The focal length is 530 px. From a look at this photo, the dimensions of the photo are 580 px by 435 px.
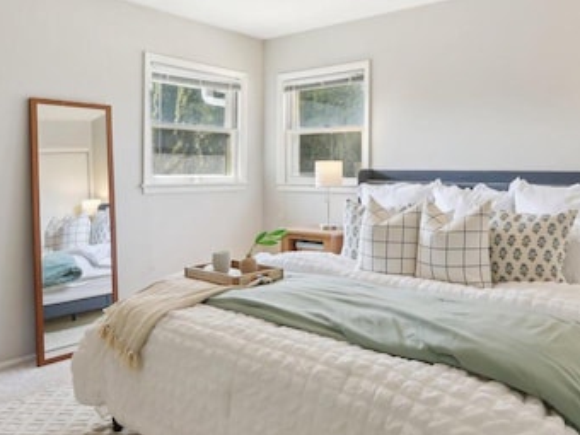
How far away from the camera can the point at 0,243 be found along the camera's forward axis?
3497 millimetres

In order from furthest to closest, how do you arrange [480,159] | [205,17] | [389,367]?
[205,17] > [480,159] > [389,367]

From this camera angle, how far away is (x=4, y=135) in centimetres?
345

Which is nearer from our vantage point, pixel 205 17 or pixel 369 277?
pixel 369 277

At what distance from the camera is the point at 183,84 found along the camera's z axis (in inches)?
174

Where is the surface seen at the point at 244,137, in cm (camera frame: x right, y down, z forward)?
(-40, -75, 489)

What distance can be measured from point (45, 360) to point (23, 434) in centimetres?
100

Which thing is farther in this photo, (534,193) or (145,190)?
(145,190)

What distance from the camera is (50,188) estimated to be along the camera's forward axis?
143 inches

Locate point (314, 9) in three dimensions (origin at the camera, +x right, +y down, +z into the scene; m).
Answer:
(0.20, -1.64, 4.01)

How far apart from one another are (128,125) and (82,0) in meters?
0.91

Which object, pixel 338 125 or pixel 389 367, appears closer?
pixel 389 367

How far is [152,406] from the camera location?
2186 millimetres

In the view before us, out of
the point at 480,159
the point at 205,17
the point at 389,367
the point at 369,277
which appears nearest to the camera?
the point at 389,367

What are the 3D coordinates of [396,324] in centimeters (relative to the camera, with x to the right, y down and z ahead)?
(38, 37, 183)

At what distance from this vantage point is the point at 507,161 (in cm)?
347

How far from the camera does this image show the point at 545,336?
1.64 metres

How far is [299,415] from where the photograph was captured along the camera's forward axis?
164 cm

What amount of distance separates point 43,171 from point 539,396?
3266 mm

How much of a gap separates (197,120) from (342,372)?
3395 mm

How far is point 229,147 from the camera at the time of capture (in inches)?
192

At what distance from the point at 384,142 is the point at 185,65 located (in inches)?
69.4

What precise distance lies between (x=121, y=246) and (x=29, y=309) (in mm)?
708
